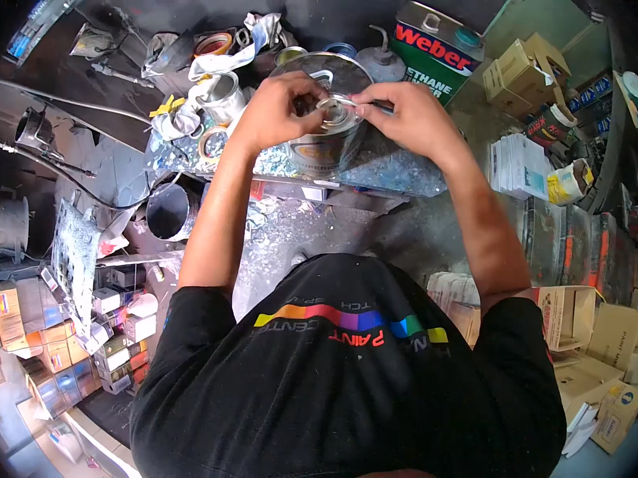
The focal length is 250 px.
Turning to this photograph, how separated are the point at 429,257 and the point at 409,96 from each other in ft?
4.399

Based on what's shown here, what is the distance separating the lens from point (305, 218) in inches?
55.83

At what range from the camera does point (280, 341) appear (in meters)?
0.219

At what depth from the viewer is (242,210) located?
33.1 centimetres

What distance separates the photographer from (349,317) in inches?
10.63

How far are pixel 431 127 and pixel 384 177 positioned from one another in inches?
11.58

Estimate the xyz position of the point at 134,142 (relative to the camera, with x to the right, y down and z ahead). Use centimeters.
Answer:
(-62.6, -33.8, 60.9)

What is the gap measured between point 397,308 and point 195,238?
0.923 ft

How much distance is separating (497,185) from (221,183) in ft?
5.461

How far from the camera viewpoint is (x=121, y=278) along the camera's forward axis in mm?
1186

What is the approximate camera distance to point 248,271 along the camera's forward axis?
4.694ft

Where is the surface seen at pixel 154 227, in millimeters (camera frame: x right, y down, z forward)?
(-854, -68, 1066)

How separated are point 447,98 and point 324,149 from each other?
0.295 m

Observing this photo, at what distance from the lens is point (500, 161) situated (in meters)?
1.253

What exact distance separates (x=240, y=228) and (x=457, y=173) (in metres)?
0.291

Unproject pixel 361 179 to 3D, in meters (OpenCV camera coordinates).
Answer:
(0.090, -0.128, 0.507)

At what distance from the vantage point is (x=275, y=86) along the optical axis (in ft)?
0.813

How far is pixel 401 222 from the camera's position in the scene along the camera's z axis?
1.413 meters
